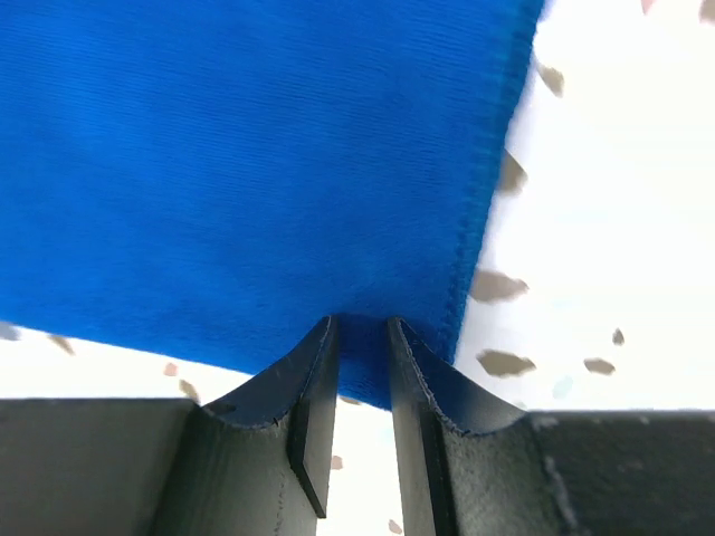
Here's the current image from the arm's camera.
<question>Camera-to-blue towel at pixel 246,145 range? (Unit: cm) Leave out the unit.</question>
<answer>13.8</answer>
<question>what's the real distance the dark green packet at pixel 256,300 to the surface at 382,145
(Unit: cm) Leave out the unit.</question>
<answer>No dark green packet in view.</answer>
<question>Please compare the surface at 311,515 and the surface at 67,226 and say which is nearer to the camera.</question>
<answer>surface at 311,515</answer>
